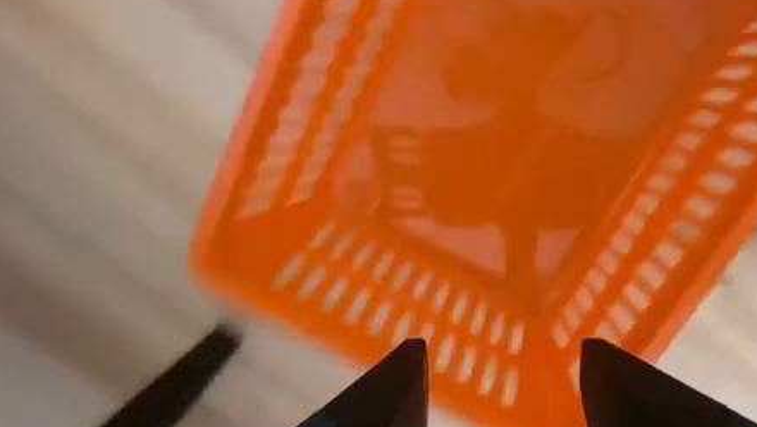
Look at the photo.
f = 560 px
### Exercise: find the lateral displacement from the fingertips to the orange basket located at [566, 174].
2.6 cm to the right

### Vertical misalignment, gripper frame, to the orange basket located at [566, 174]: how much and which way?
1.7 cm up

